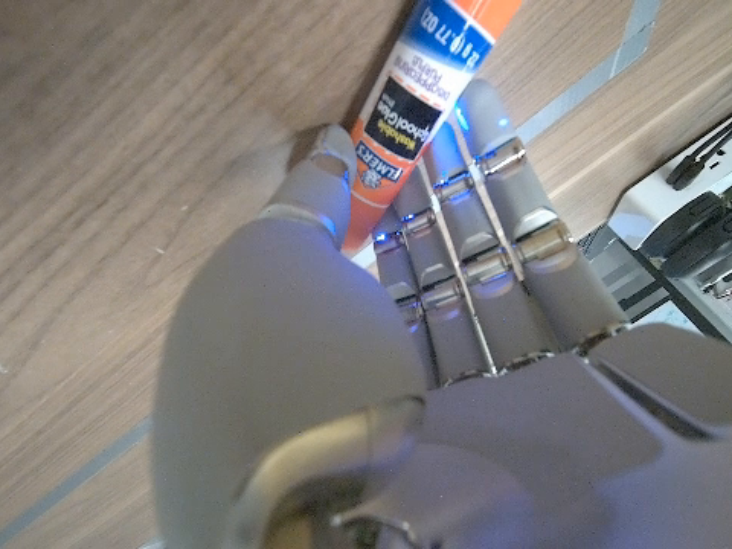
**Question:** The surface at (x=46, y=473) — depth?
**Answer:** Somewhere near 224 mm.

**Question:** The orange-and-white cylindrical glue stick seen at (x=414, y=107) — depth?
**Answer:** Somewhere near 114 mm.

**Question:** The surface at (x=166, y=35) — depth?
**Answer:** Somewhere near 92 mm.

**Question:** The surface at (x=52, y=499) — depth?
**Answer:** Somewhere near 255 mm.

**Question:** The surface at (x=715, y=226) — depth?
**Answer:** Somewhere near 313 mm.

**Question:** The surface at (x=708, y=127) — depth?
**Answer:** Somewhere near 337 mm.

